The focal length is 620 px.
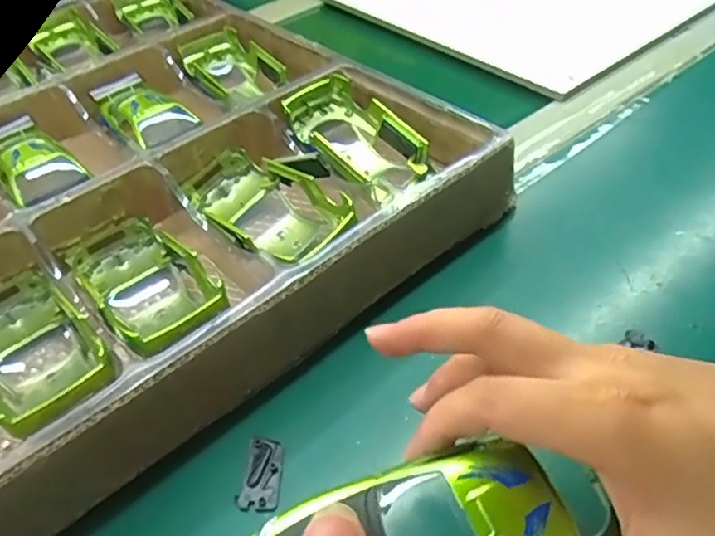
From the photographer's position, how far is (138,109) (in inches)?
17.33

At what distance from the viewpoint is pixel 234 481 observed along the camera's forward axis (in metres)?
0.277

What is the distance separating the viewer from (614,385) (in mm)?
179

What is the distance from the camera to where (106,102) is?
1.548ft

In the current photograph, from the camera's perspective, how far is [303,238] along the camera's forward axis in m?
0.369

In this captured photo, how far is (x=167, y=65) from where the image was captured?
0.480m

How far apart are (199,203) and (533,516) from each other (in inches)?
11.57

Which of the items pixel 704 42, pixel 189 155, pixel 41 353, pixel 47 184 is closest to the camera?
pixel 41 353

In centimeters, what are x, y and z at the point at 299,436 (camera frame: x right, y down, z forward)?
(-2.8, 7.9, 29.1)

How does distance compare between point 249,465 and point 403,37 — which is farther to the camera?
point 403,37

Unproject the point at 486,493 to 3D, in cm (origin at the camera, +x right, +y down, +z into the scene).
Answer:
(3.8, 6.6, 18.0)

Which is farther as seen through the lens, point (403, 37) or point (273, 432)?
point (403, 37)

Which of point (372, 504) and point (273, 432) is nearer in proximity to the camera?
point (372, 504)

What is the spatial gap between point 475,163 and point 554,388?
0.615ft

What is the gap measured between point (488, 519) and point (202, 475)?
15.3 cm

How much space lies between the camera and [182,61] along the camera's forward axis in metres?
0.495

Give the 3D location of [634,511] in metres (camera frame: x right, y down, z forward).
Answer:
(0.078, 0.069, 0.174)

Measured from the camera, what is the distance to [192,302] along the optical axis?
1.128 ft

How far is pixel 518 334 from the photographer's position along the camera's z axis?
7.83 inches

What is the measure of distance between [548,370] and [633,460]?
0.035 meters

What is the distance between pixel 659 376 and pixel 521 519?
6.0 cm

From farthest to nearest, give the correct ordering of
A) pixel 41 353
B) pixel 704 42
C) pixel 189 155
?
pixel 704 42, pixel 189 155, pixel 41 353

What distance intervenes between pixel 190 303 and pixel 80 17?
370 mm
